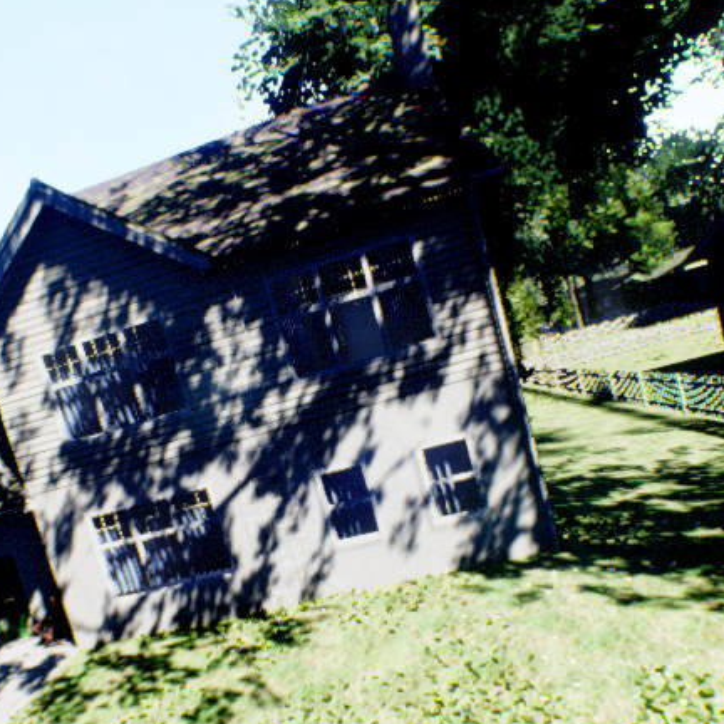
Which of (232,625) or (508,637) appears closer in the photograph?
(508,637)

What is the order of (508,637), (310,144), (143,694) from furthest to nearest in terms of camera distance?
(310,144) → (143,694) → (508,637)

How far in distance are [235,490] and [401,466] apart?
10.9 feet

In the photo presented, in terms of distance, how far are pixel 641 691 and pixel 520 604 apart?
8.33ft

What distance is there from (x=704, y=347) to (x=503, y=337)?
1067 inches

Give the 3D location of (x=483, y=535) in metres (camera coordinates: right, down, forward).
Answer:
(2.26, 3.34, 10.23)

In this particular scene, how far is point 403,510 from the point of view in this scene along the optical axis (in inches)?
404

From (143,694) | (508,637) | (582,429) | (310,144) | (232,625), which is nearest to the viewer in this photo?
(508,637)

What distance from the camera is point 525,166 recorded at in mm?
39417

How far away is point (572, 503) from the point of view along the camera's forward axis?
12.5 metres

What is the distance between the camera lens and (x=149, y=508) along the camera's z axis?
1065 cm

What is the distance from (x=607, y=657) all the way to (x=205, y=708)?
560cm

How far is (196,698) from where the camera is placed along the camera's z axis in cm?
760

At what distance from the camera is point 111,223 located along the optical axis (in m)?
9.84

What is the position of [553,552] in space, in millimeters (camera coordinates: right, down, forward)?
(3511, 3578, 10114)

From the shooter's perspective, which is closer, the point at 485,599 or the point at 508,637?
the point at 508,637

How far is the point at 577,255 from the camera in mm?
78546

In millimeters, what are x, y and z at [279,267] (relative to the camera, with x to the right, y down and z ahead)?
(-1623, -1745, 10299)

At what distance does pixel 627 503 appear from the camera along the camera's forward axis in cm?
1171

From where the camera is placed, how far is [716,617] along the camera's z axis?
7108 mm

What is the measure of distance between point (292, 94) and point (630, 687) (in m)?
35.5

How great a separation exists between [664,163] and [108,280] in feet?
270

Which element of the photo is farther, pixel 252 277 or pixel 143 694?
pixel 252 277
